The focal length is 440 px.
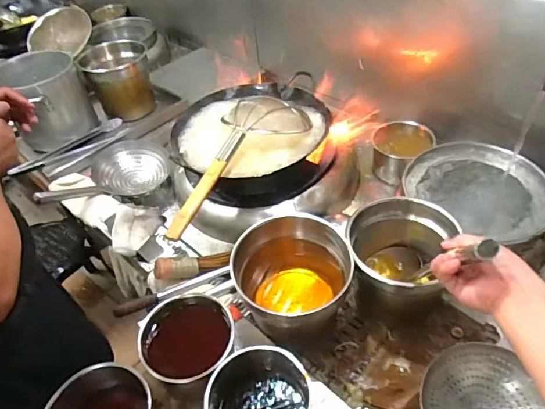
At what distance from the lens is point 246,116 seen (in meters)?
1.09

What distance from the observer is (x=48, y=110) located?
1.25 meters

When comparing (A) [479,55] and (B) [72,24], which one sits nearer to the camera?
(A) [479,55]

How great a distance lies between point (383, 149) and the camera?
3.874 ft

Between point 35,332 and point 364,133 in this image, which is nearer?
point 35,332

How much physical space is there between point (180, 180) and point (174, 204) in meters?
0.07

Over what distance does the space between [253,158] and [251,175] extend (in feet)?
0.19

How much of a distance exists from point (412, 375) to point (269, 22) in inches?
44.64

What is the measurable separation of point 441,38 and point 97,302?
1532 millimetres

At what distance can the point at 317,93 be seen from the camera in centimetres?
122.4

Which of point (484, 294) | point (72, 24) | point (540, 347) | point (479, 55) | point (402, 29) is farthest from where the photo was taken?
point (72, 24)

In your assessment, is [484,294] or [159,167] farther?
[159,167]

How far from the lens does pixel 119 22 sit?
1694mm

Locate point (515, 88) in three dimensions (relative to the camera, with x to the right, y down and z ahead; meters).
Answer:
(0.596, -0.284, 1.070)

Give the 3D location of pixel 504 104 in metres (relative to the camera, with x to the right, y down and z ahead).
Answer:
(0.587, -0.253, 1.103)

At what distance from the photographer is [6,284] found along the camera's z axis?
61.2 cm

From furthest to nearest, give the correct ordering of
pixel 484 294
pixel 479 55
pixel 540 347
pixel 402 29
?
1. pixel 402 29
2. pixel 479 55
3. pixel 484 294
4. pixel 540 347

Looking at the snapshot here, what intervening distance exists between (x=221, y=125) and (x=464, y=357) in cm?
78.5

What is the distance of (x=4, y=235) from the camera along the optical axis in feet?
2.15

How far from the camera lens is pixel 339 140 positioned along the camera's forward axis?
1.15 m

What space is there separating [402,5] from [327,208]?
609 mm

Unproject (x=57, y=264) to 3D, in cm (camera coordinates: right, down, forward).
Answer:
(-72.4, 20.0, 146.8)

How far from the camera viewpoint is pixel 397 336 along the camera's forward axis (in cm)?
89.4
